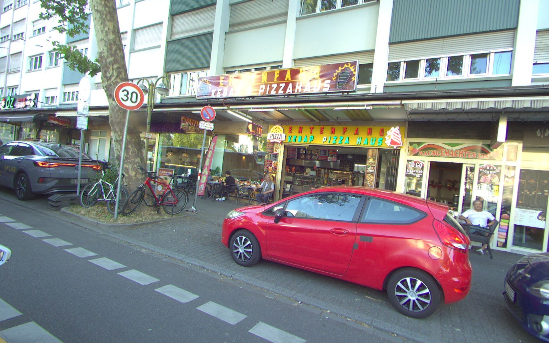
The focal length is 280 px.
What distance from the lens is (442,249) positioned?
3.36m

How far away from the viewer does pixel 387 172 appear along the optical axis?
12.6 m

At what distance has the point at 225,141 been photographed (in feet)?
42.4

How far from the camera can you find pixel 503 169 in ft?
25.0

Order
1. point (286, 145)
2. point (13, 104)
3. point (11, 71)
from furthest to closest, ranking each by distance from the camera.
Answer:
1. point (11, 71)
2. point (13, 104)
3. point (286, 145)

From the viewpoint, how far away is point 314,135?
33.8 feet

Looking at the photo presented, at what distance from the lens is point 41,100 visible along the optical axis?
2168 centimetres

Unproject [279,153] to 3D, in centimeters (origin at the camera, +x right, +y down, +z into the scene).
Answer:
(13, -96, 1104)

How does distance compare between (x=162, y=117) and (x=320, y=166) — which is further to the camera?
(x=320, y=166)

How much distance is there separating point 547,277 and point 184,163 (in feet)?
60.5

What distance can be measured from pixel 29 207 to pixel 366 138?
32.0ft

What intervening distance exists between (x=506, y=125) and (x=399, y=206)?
4.84 m

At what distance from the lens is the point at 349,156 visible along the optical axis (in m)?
15.6

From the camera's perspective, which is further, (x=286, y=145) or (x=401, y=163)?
(x=286, y=145)

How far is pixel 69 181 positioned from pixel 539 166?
13.1 metres

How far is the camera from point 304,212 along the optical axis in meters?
4.52

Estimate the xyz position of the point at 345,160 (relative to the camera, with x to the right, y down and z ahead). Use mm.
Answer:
(3887, -1006, 15736)

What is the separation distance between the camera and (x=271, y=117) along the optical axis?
10.9m

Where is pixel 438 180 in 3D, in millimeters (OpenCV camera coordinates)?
(7430, 66, 12862)

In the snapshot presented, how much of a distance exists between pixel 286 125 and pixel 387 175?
4278 millimetres

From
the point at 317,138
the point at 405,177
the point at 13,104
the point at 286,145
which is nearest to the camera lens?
the point at 405,177

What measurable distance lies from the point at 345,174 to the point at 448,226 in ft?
39.8

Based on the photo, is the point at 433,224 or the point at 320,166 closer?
the point at 433,224
